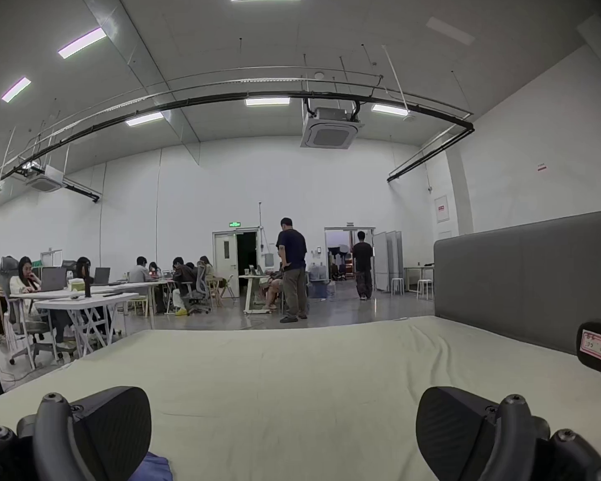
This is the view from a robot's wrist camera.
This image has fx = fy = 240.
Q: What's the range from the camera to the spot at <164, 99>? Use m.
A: Depth: 4.593 m.
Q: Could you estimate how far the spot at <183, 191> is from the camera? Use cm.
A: 713.6 cm.
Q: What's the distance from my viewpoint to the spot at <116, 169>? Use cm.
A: Estimated at 690.7 cm.
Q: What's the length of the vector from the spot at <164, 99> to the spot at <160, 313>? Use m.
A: Best guess: 5.153 m.
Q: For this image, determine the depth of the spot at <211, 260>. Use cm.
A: About 696.5 cm from the camera.
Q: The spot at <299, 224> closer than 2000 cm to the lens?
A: Yes.
